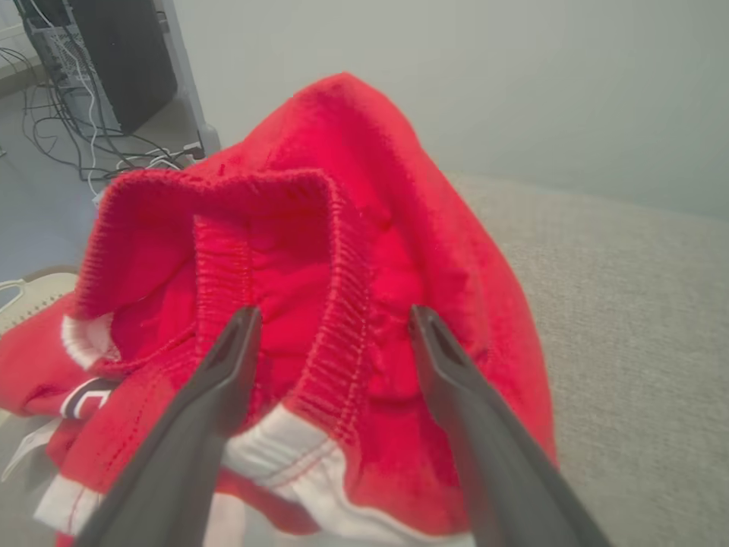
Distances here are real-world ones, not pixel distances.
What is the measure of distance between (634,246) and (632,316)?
0.071m

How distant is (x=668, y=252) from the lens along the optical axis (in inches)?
9.41

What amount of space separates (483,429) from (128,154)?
150.2 centimetres

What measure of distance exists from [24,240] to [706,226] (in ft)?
4.462

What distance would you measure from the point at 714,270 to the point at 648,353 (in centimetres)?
9.8

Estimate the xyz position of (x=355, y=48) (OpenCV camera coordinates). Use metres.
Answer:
(-0.014, -0.323, 0.545)

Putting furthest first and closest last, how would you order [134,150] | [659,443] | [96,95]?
[134,150] > [96,95] > [659,443]

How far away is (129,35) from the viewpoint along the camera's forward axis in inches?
49.80

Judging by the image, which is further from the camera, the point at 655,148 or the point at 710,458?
the point at 655,148

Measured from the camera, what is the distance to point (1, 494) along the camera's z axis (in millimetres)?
140

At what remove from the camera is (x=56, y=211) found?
3.420 feet

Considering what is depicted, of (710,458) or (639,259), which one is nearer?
(710,458)

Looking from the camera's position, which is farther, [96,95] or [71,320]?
[96,95]

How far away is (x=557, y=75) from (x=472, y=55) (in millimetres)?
108

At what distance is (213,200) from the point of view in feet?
0.398

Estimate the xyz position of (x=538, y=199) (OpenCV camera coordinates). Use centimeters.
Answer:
(13.0, -5.5, 29.0)

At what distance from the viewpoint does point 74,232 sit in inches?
38.21

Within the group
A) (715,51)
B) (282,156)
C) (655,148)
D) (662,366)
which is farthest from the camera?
(655,148)

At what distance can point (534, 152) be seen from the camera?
55.0cm

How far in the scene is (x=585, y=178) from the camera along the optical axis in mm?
549

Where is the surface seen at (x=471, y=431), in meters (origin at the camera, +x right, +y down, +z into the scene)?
(0.020, 0.030, 0.069)

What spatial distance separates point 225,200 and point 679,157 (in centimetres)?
59.3

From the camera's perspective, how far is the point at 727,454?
0.464 ft
